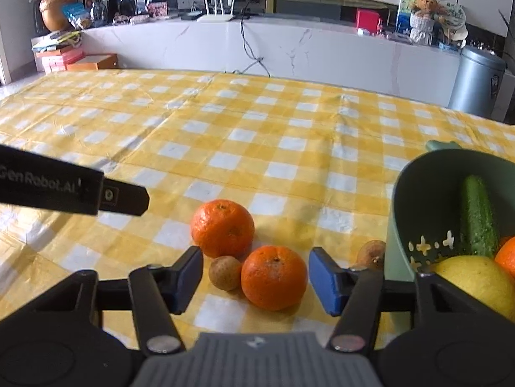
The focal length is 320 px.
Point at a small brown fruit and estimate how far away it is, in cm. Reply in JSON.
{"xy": [224, 272], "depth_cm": 19.9}
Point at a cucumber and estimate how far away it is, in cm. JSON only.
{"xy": [478, 217], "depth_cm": 18.6}
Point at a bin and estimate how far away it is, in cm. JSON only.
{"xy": [476, 84], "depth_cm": 118.7}
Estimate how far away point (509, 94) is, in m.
1.333
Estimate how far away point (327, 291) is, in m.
0.101
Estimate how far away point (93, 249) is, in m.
0.232
